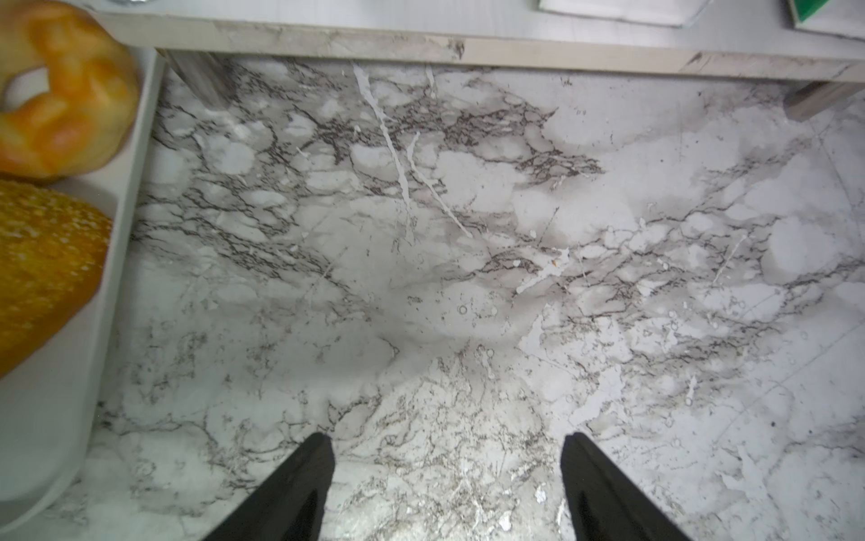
(1) How far left or right of the fingertips is the shelf leg located at [199, 68]? Answer in a sentence.
Solution: Measured left/right from the fingertips, the shelf leg located at [199, 68] sits 133 millimetres to the left.
(2) Please tell me if, in the camera image, the end effector must shift up or down to be aimed at the shelf leg located at [199, 68]. Answer in a sentence.
Solution: Going by the hand-eye camera, the hand must shift toward the shelf leg located at [199, 68] up.
(3) How much more forward travel do the fingers need to be level with the shelf leg located at [199, 68]? Answer in a sentence.
Solution: The remaining forward travel before the fingers are even with the shelf leg located at [199, 68] is 135 millimetres.
